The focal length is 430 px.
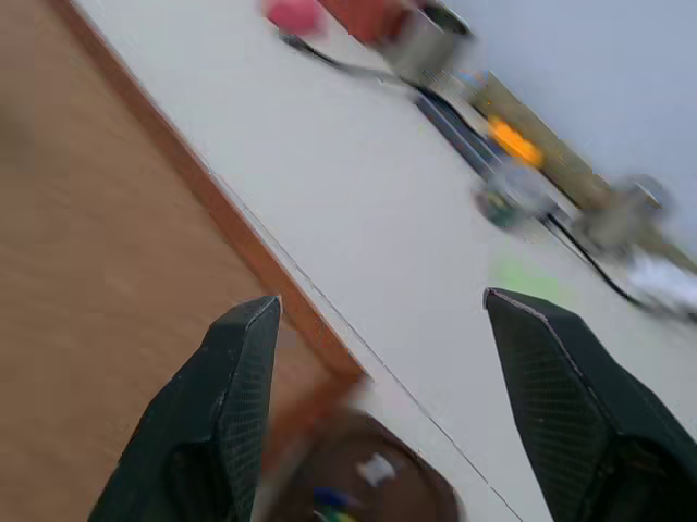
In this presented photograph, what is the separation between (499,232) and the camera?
42.0 centimetres

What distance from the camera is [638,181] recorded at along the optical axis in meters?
0.45

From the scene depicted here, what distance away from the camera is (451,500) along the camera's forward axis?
0.21m

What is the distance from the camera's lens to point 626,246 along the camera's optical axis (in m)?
0.50

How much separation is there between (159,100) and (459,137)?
1.058ft

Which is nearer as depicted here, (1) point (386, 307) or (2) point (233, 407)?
(2) point (233, 407)

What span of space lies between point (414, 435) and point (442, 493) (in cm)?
3.3

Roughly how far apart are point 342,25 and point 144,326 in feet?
1.59

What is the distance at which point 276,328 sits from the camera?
3.98 inches

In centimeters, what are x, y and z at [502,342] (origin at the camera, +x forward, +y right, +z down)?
(9.5, 3.6, 1.8)

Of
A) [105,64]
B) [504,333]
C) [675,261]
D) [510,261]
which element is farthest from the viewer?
[675,261]

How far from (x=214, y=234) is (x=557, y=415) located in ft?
0.68

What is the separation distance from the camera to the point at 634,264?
48.1 centimetres

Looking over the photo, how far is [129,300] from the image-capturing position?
200 mm

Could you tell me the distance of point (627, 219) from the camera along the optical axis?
48.5 centimetres

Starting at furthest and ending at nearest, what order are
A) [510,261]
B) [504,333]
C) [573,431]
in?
[510,261]
[504,333]
[573,431]

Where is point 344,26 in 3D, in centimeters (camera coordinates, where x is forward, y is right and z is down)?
(53.8, 0.6, -29.8)

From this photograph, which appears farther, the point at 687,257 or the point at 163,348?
the point at 687,257

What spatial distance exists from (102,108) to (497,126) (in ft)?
1.49

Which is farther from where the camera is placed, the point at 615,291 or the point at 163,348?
the point at 615,291

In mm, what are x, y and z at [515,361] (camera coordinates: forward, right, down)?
(88, 36, 21)

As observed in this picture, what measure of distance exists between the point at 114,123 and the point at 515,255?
0.35 meters

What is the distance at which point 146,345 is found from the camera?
0.631ft
